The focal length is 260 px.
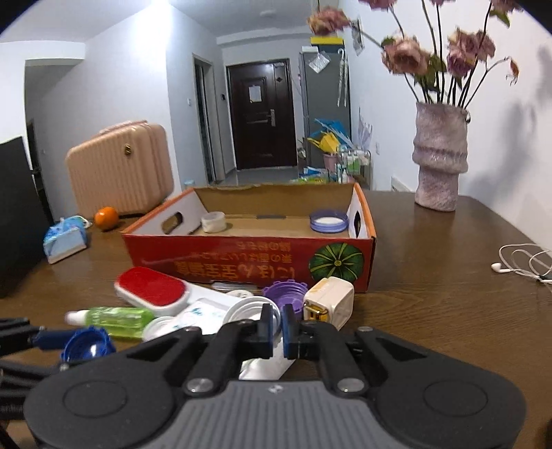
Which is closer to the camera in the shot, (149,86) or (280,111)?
(149,86)

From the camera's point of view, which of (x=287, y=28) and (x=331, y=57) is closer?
(x=331, y=57)

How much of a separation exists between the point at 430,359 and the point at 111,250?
53.8 cm

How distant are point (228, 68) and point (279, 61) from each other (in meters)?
0.974

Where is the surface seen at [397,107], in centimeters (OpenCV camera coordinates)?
(69.4, -80.6, 120.1)

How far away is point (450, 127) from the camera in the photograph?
39.2cm

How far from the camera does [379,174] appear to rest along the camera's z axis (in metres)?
1.730

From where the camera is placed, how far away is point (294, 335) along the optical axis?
0.343 ft

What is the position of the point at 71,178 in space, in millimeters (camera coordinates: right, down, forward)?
(-602, -205, 554)

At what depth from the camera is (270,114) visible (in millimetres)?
4316

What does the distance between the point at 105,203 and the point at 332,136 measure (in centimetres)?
241.1

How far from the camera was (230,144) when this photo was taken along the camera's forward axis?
14.889 ft

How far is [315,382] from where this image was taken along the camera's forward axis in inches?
2.42

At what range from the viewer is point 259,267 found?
291 millimetres

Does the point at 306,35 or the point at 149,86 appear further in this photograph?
the point at 306,35

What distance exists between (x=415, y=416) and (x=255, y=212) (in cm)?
47.9

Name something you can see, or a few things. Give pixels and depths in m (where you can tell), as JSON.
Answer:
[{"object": "purple cap", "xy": [284, 293], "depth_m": 0.267}, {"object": "purple-rimmed lid", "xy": [328, 221], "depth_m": 0.455}, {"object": "red cardboard box", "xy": [248, 262], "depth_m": 0.291}, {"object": "tape roll", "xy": [213, 221], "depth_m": 0.457}, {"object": "white cap", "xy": [253, 312]}, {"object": "white plug adapter", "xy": [329, 305], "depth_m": 0.216}]

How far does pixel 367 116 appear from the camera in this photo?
191.4 cm
